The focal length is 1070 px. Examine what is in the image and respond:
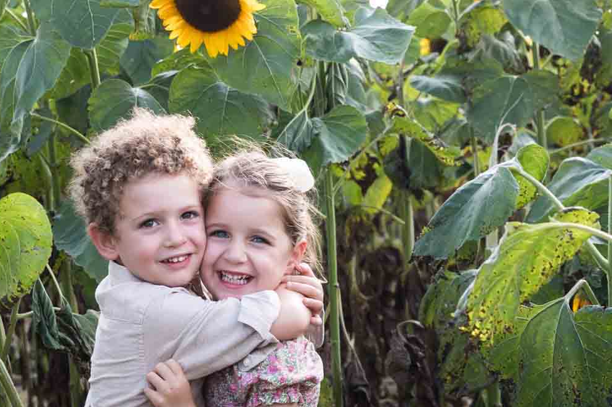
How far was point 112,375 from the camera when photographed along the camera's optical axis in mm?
1682

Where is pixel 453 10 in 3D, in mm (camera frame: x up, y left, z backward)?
(603, -456, -3354)

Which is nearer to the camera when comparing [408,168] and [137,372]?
[137,372]

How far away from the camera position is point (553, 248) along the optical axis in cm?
160

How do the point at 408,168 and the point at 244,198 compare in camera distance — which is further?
the point at 408,168

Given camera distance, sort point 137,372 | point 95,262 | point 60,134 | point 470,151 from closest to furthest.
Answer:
point 137,372 → point 95,262 → point 60,134 → point 470,151

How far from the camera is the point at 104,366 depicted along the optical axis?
1.70 m

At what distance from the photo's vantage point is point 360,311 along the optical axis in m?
3.18

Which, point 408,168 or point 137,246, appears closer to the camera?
point 137,246

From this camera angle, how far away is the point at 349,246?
3.14 meters

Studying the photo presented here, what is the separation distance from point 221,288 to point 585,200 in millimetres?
727

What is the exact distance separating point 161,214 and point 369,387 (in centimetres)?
134

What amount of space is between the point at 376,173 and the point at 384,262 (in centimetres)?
40

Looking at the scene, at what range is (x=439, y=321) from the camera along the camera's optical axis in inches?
90.5

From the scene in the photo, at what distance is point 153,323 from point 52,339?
37 centimetres

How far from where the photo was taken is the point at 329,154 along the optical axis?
85.8 inches

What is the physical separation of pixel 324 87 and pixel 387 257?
1.02 metres

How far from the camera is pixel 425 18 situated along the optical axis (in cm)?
341

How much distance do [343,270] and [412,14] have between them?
955 mm

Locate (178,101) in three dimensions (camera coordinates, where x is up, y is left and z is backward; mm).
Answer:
(215, 267, -2214)

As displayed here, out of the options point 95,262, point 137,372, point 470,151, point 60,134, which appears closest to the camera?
point 137,372

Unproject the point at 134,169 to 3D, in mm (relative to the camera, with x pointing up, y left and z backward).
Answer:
(54, 273, -1685)

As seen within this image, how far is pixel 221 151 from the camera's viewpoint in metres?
2.18
